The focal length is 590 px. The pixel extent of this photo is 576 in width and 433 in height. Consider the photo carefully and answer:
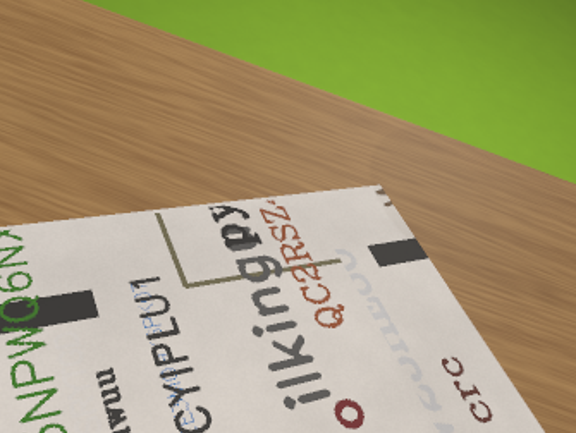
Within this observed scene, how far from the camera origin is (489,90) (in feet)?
6.013

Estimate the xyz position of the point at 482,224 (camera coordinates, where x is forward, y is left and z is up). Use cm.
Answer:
(25.6, -7.9, -0.4)

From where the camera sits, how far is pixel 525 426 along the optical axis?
0.192 meters

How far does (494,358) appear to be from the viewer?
208 mm

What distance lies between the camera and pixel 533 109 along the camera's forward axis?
6.027ft

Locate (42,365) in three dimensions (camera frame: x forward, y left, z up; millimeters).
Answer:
(152, 67, -41)

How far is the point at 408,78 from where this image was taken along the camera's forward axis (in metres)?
1.739

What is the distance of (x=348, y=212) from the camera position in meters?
0.234

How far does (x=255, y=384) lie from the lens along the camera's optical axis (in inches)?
6.70

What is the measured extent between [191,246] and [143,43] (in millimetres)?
116

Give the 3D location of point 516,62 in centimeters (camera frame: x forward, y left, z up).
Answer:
(200.8, -70.3, 47.0)

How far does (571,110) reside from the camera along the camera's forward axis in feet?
6.235

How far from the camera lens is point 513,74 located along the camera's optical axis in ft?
6.381
